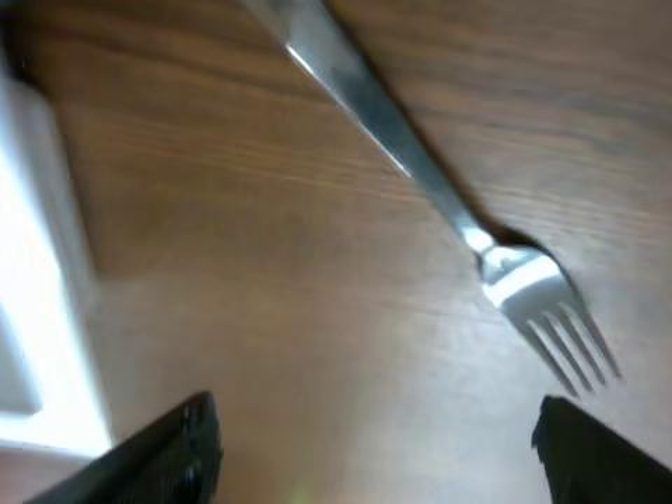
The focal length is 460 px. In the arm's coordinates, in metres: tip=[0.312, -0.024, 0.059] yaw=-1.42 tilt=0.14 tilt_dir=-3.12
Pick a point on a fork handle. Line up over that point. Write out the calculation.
Fork handle: at (311, 46)
Going straight down, the gripper lands at: (381, 238)
Gap right in the image ≈ -0.020 m
Gap up in the image ≈ 0.061 m
Image right, in the arm's axes = (cos(yaw), sin(yaw)) = (cos(-1.42), sin(-1.42)) = (0.150, -0.989)
Image up, in the arm's axes = (-sin(yaw), cos(yaw)) = (0.989, 0.150)
Move = gap right × image right + gap up × image up = -0.020 × (0.150, -0.989) + 0.061 × (0.989, 0.150) = (0.057, 0.029) m
Target = tip + move = (0.312, -0.024) + (0.057, 0.029) = (0.369, 0.005) m
Distance to move = √(0.057² + 0.029²) = 0.064 m
Lined up already (within 0.02 m)? 0.064 ≥ 0.02, so no
